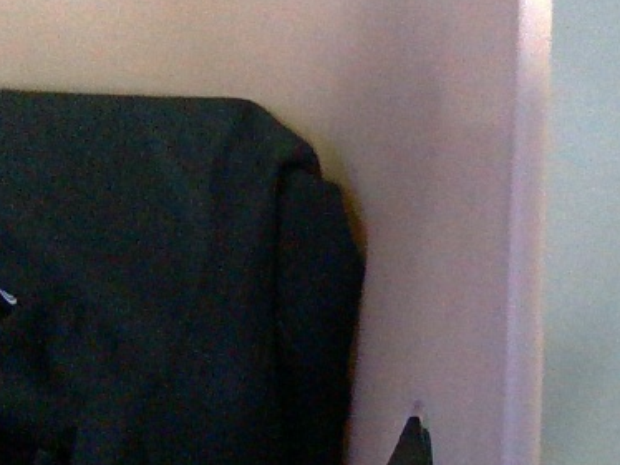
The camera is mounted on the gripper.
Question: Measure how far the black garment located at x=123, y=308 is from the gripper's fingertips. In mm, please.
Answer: about 120 mm

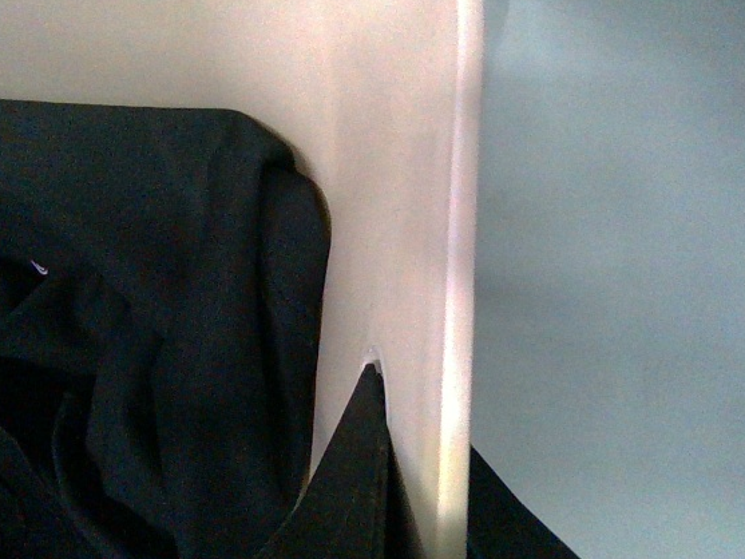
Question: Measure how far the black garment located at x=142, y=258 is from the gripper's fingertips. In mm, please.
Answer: about 125 mm

